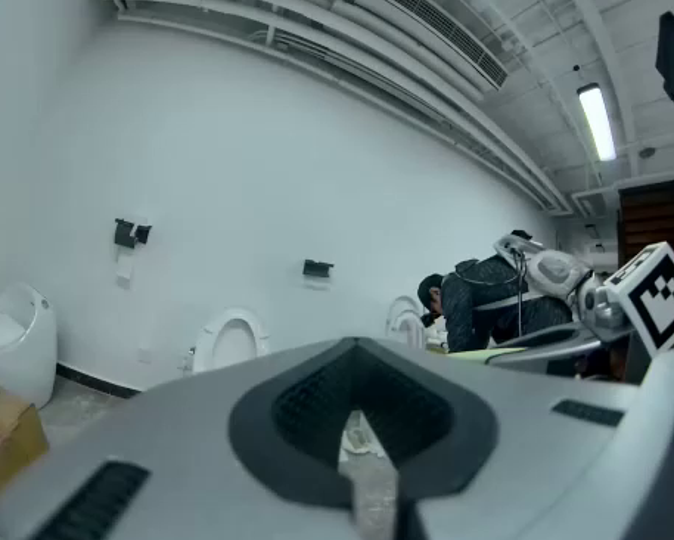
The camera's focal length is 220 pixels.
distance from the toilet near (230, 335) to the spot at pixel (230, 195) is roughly 32 inches
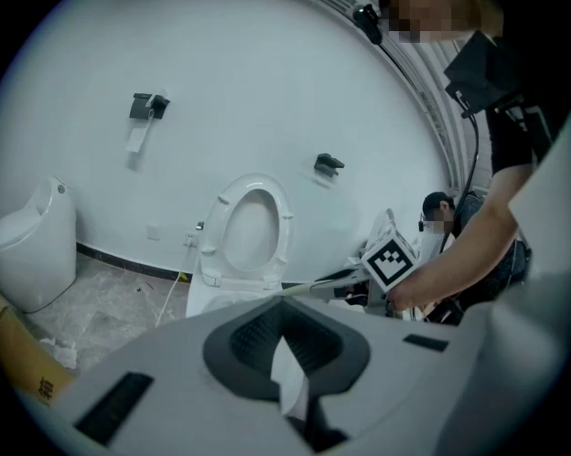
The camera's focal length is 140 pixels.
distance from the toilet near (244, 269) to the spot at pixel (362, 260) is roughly 17 inches
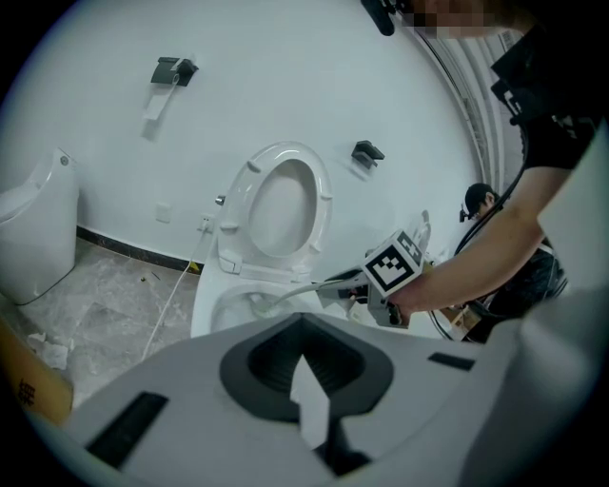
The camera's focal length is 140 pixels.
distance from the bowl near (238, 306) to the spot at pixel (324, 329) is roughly 18 inches
